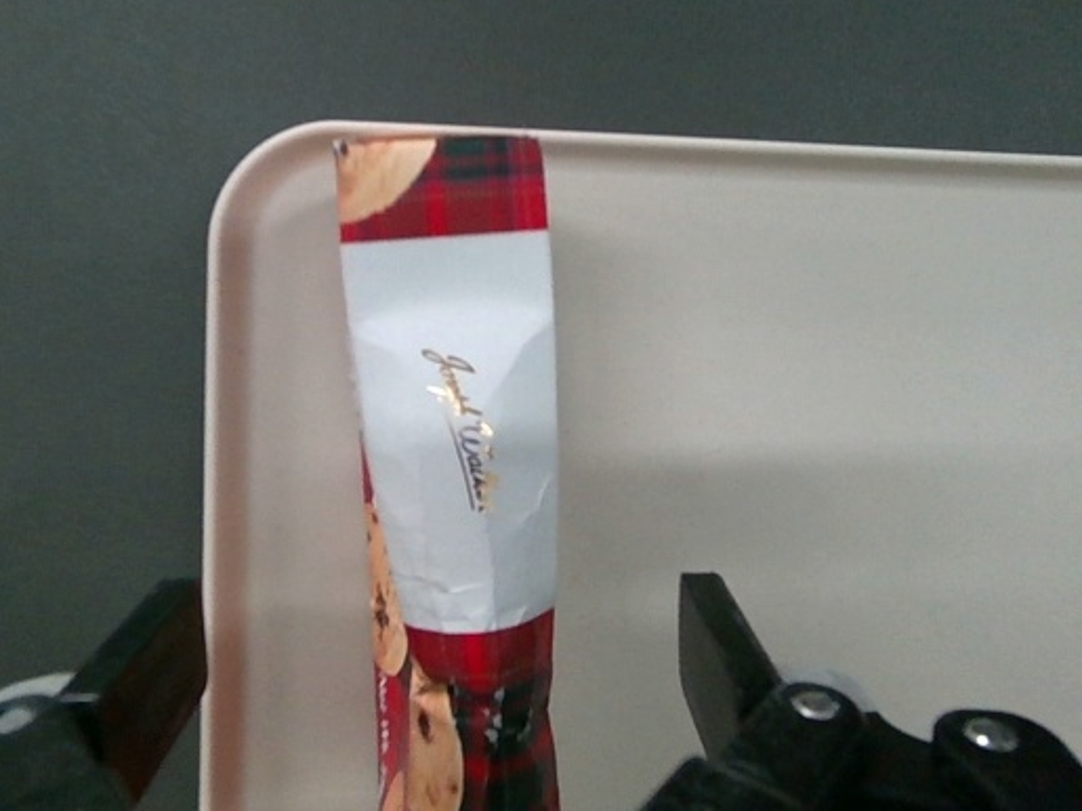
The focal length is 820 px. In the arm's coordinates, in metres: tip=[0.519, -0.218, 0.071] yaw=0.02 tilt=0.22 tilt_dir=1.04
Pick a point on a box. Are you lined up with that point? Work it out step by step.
Box: at (446, 410)
Where the gripper would land: (434, 578)
Gap right in the image ≈ 0.002 m
Gap up in the image ≈ 0.036 m
Image right, in the arm's axes = (cos(yaw), sin(yaw)) = (cos(0.02), sin(0.02)) = (1.000, 0.020)
Image up, in the arm's axes = (-sin(yaw), cos(yaw)) = (-0.020, 1.000)
Move = gap right × image right + gap up × image up = 0.002 × (1.000, 0.020) + 0.036 × (-0.020, 1.000) = (0.001, 0.036) m
Target = tip + move = (0.519, -0.218) + (0.001, 0.036) = (0.520, -0.182) m
Length of the move = √(0.001² + 0.036²) = 0.036 m
Lined up (within 0.02 m)? 0.036 ≥ 0.02, so no
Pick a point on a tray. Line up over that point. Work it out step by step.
Tray: at (826, 349)
Where the gripper would land: (434, 578)
Gap right in the image ≈ 0.118 m
Gap up in the image ≈ 0.043 m
Image right, in the arm's axes = (cos(yaw), sin(yaw)) = (cos(0.02), sin(0.02)) = (1.000, 0.020)
Image up, in the arm's axes = (-sin(yaw), cos(yaw)) = (-0.020, 1.000)
Move = gap right × image right + gap up × image up = 0.118 × (1.000, 0.020) + 0.043 × (-0.020, 1.000) = (0.117, 0.045) m
Target = tip + move = (0.519, -0.218) + (0.117, 0.045) = (0.636, -0.173) m
Length of the move = √(0.117² + 0.045²) = 0.125 m
Already lined up (within 0.02 m)? 0.125 ≥ 0.02, so no
